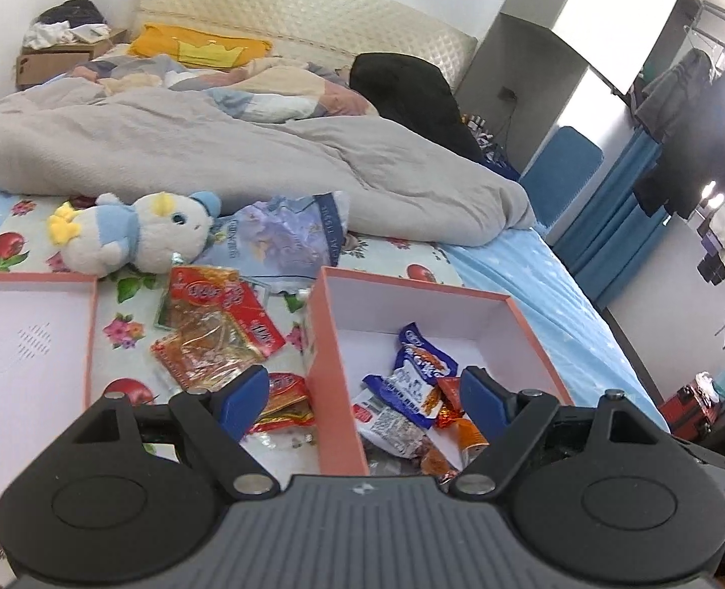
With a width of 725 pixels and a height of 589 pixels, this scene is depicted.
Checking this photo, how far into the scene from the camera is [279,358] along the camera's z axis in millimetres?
506

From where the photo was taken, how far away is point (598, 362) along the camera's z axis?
0.78 meters

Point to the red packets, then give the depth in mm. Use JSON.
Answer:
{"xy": [215, 321], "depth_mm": 474}

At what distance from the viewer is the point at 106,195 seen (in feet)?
1.50

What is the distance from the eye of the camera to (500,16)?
5.383ft

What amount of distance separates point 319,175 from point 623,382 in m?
0.88

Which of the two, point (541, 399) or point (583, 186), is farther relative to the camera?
point (583, 186)

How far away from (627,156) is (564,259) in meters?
0.93

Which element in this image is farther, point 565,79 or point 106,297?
point 565,79

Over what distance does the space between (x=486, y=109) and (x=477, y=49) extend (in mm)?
418

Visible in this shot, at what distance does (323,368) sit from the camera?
43.3 centimetres

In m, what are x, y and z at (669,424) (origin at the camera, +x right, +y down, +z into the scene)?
(1.538, 0.667, 1.335)

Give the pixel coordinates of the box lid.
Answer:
[24,351]

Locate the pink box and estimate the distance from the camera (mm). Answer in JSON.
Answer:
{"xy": [339, 366], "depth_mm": 386}

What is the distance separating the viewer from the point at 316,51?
64.12 inches

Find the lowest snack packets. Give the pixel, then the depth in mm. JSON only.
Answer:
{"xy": [417, 437], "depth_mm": 441}

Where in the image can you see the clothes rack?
(709,135)

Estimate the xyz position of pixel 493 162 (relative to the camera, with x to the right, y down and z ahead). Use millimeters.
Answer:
(771, -777, 2038)

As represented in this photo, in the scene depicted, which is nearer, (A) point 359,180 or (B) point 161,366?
(B) point 161,366

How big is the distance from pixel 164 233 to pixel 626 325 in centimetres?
272.4

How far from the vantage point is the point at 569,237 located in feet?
8.19

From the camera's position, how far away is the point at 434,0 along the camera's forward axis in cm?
158.7
